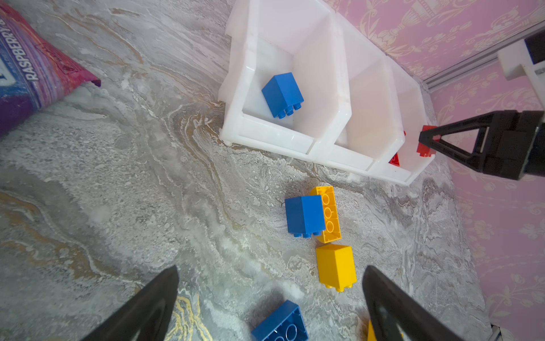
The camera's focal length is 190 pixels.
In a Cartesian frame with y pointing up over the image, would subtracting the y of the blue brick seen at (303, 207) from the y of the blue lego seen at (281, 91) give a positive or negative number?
positive
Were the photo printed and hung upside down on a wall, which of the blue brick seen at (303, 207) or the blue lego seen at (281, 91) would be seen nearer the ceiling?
the blue brick
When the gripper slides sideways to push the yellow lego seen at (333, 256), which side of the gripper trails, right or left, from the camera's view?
left
